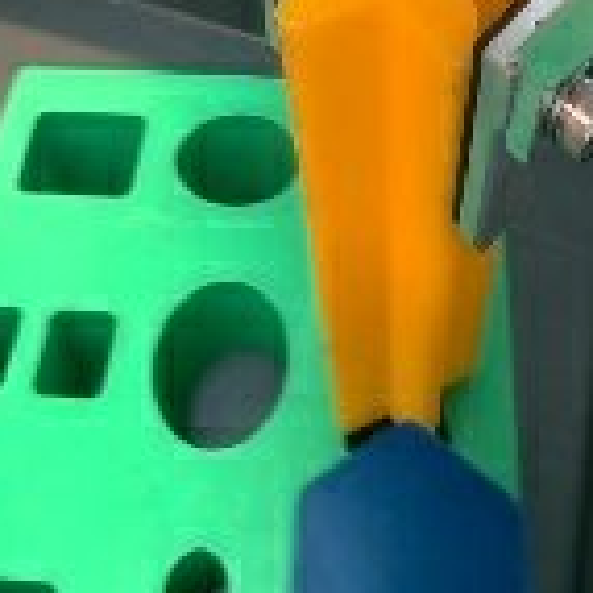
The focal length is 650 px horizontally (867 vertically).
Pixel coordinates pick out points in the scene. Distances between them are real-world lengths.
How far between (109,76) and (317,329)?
142 mm

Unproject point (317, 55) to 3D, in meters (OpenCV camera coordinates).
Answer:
(0.004, -0.033, 0.117)

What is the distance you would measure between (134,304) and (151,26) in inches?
7.13

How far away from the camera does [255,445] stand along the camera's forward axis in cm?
24.3

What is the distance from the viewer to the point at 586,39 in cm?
9.2

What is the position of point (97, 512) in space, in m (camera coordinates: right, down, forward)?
(-0.069, 0.056, 0.240)

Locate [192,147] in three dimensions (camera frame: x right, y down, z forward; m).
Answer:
(-0.047, -0.052, 0.303)

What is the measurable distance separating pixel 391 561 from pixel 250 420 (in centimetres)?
17.1

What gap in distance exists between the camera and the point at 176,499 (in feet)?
0.782

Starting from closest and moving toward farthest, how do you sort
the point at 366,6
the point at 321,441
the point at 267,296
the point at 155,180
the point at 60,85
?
1. the point at 366,6
2. the point at 321,441
3. the point at 267,296
4. the point at 155,180
5. the point at 60,85

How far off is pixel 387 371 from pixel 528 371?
121mm

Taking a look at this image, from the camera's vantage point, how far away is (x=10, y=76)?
390 millimetres

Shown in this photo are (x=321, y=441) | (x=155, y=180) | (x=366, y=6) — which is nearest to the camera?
(x=366, y=6)

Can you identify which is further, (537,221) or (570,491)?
(537,221)

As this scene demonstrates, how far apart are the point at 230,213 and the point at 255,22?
5.41 inches

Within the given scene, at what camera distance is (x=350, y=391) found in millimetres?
211

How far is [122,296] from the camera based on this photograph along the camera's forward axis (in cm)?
27.0

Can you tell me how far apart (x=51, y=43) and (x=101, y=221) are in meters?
0.160

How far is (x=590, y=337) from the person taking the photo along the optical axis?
0.976 ft

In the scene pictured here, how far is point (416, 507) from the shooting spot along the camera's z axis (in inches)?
5.08

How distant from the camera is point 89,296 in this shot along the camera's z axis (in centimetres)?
27.1

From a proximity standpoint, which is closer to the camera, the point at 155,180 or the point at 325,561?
the point at 325,561

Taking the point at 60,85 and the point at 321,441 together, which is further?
the point at 60,85
